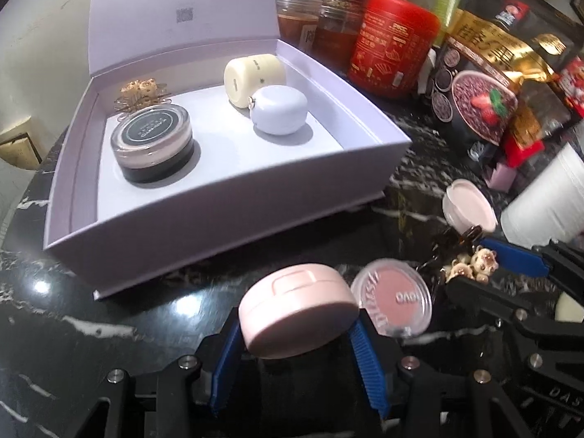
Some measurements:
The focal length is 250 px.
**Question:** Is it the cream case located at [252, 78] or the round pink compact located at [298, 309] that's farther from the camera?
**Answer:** The cream case

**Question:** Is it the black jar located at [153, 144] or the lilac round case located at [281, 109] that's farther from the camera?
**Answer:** The lilac round case

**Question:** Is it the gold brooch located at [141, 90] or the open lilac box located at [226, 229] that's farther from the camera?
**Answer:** The gold brooch

